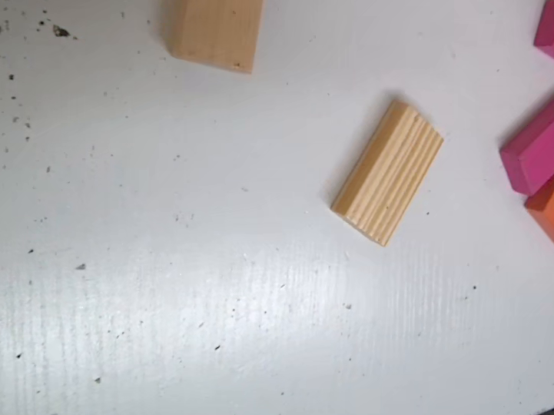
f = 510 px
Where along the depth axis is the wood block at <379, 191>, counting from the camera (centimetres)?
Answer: 24.4 cm
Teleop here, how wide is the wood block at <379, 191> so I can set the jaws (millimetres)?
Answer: 32 mm
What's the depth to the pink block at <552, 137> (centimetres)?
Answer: 29.9 cm
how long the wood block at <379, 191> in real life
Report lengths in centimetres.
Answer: 6.1 cm
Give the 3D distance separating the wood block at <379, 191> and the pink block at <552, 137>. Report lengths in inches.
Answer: 4.7 in
